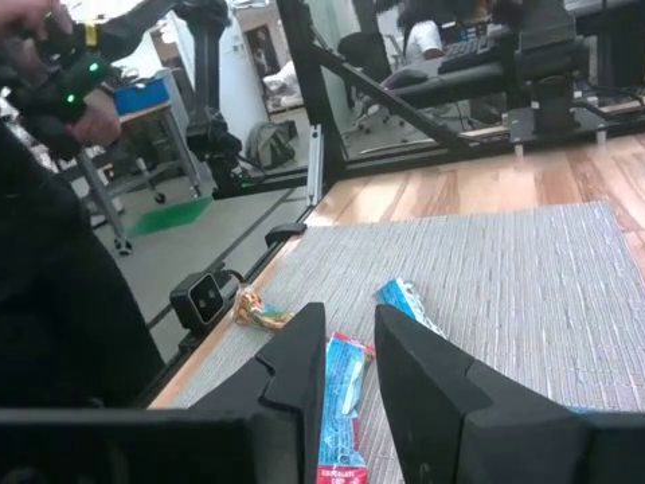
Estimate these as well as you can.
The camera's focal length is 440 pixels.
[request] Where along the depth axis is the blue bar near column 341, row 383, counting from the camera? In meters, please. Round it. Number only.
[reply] 0.31
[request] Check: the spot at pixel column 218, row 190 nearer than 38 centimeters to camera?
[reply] no
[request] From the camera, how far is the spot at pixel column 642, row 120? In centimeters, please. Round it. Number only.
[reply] 62
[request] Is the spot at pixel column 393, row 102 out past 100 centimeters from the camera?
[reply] no
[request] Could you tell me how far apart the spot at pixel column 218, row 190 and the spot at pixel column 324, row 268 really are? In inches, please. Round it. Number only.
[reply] 18
